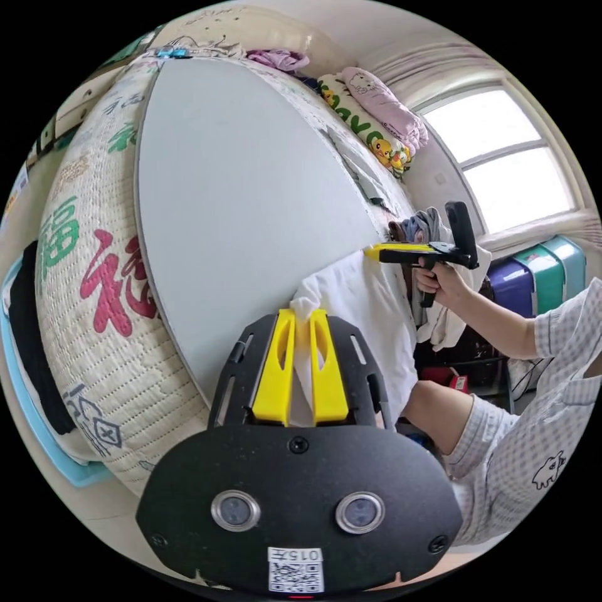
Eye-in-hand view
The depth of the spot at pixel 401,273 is 54.8 centimeters.
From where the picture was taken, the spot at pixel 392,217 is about 62.9 centimeters away.
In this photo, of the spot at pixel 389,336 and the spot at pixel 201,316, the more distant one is the spot at pixel 389,336.
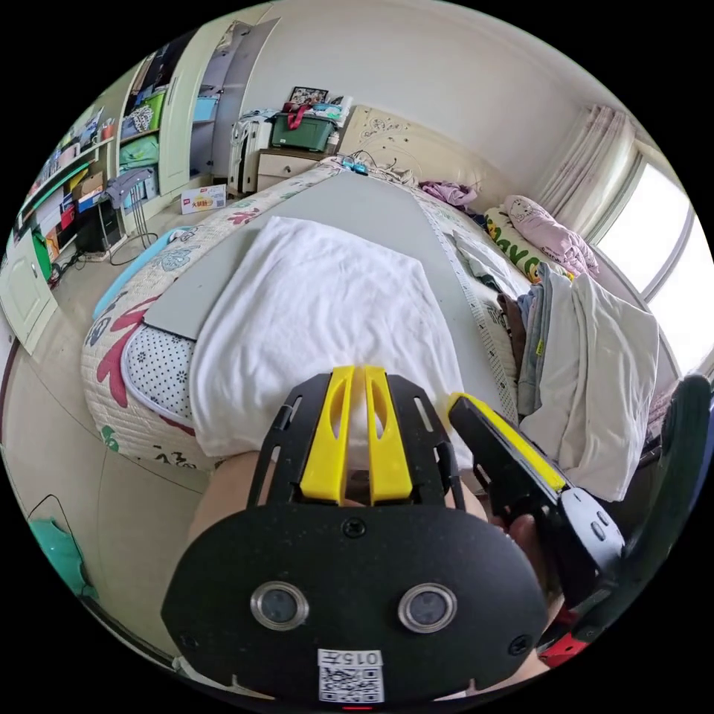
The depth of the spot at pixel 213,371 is 16.4 centimeters.
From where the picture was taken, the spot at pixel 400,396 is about 9.8 centimeters away.
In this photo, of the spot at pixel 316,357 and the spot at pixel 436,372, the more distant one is the spot at pixel 436,372.
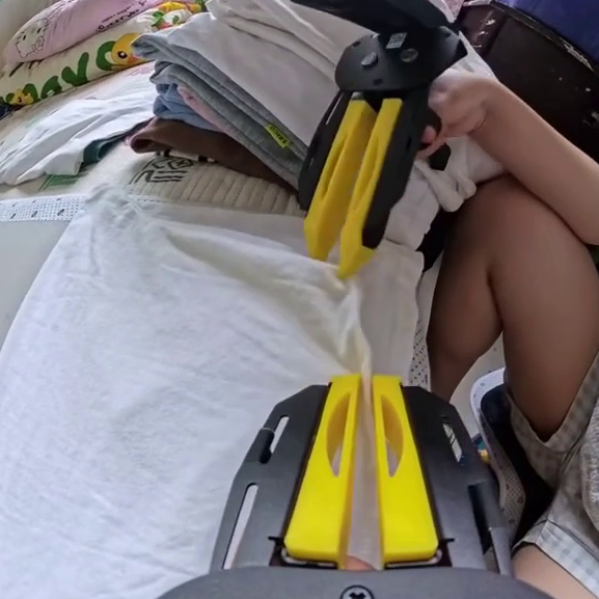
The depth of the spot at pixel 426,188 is 31.8 centimeters.
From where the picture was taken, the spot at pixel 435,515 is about 5.1 centimeters away.
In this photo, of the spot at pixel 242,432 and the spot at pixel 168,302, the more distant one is the spot at pixel 168,302.
